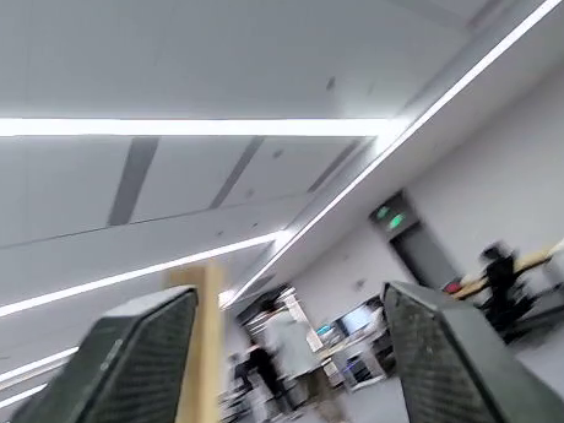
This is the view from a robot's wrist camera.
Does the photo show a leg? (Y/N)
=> Y
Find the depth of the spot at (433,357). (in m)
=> 0.069m or so.
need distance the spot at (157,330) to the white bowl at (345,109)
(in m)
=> I don't see the white bowl anywhere in the frame.
